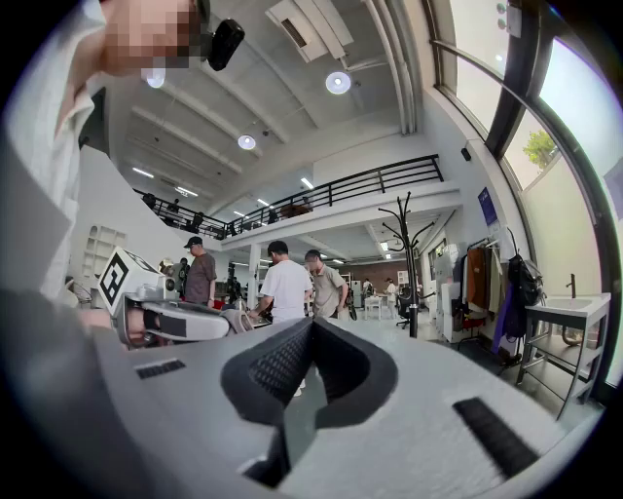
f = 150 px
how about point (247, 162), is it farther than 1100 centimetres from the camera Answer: Nope.
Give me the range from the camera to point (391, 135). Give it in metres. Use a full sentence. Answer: Point (391, 135) lies at roughly 3.124 metres from the camera.
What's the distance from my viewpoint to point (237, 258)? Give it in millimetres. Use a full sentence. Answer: In camera coordinates, point (237, 258) has a depth of 6580 millimetres.
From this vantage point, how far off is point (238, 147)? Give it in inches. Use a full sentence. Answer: Along the camera's viewing axis, point (238, 147) is 185.0 inches out.
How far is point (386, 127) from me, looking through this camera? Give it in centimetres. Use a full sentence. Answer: Point (386, 127) appears at a camera distance of 311.4 centimetres.
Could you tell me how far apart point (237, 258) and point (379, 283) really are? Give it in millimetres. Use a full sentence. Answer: Point (237, 258) and point (379, 283) are 6775 millimetres apart.
